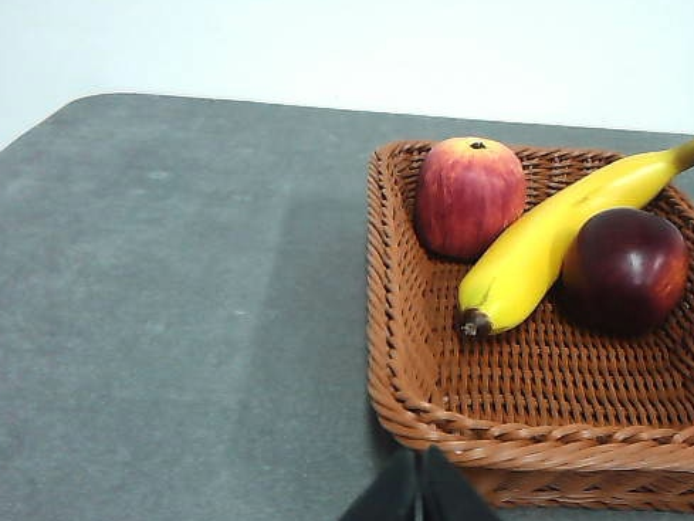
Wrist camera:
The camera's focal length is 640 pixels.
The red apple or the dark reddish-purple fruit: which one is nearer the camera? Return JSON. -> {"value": "dark reddish-purple fruit"}
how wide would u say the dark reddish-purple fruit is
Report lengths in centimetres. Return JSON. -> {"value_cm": 6.4}
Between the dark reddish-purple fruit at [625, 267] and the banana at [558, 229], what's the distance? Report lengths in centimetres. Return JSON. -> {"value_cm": 5.4}
